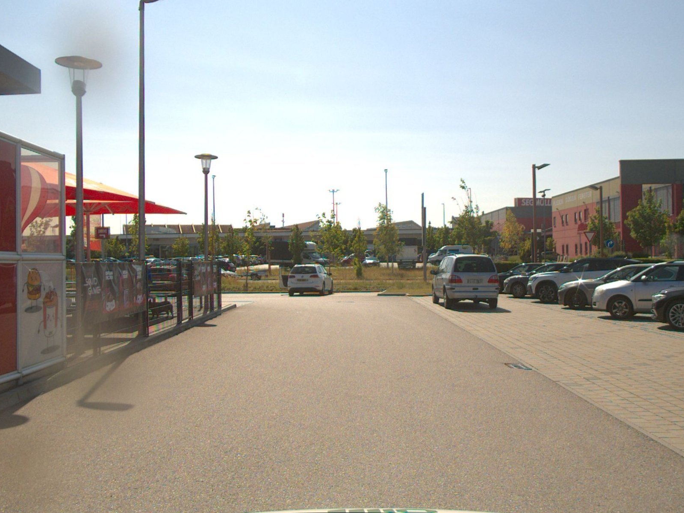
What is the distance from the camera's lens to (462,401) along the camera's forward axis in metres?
7.47

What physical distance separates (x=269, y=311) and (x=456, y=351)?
882cm

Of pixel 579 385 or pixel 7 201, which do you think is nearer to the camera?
pixel 7 201

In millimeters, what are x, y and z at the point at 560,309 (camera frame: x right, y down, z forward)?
(6905, 1590, 21783)

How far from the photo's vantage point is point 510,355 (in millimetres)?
11549

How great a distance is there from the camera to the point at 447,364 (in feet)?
33.5

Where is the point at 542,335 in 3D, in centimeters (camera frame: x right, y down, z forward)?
(413, 156, 1420)

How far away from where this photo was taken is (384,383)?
850 cm

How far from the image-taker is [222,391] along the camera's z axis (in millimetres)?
7772

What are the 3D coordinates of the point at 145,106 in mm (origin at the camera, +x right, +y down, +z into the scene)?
(-3557, -2582, 12483)

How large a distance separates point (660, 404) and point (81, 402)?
6.15 metres

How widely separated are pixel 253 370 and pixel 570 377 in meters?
4.27

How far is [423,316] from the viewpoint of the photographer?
19.4 m

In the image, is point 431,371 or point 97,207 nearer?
point 431,371

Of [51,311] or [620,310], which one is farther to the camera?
[620,310]

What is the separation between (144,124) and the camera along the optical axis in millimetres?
12525

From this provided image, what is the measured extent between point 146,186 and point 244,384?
5.57 metres

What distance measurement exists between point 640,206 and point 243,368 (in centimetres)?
7010

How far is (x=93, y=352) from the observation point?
32.5 ft

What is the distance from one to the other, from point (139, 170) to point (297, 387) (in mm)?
5904

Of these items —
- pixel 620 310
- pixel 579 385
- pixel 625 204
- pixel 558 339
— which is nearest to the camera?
pixel 579 385

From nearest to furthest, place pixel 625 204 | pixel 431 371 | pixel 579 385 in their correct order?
pixel 579 385
pixel 431 371
pixel 625 204

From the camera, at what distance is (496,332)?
591 inches
